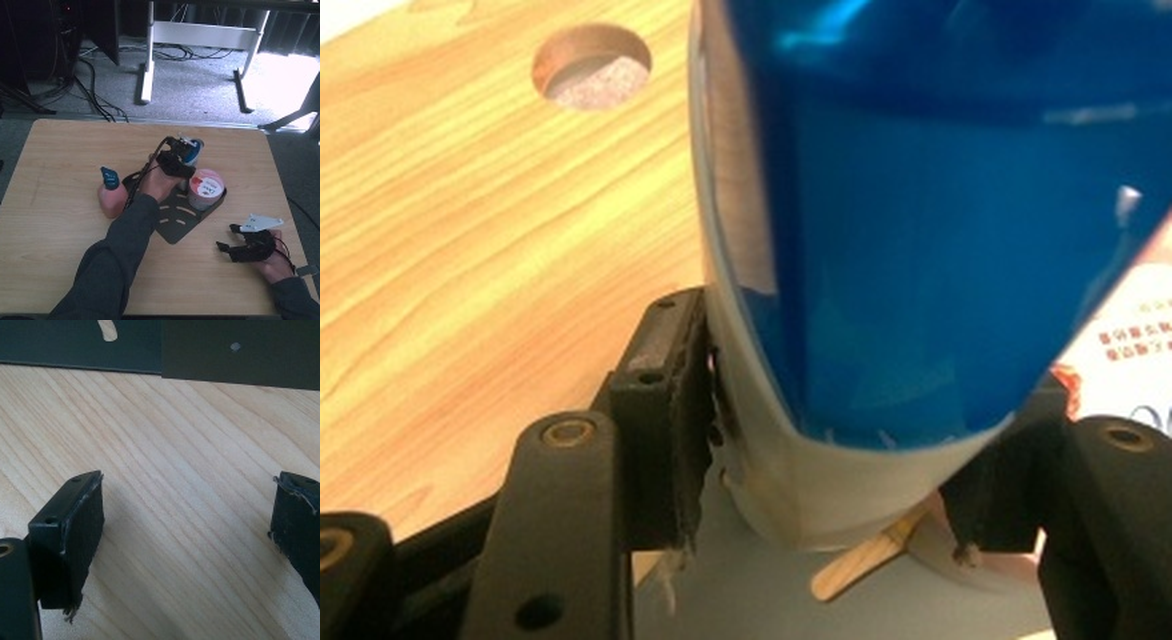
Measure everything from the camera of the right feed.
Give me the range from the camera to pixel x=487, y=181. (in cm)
Approximately 22.2 centimeters.

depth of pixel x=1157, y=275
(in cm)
12.7 centimeters or so.

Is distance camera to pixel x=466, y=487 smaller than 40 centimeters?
yep

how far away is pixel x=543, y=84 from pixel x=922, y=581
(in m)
approx 0.236 meters

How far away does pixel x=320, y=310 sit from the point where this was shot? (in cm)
Maybe 19.9 centimeters.

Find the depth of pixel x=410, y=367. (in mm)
The camera is 192 millimeters from pixel x=410, y=367.

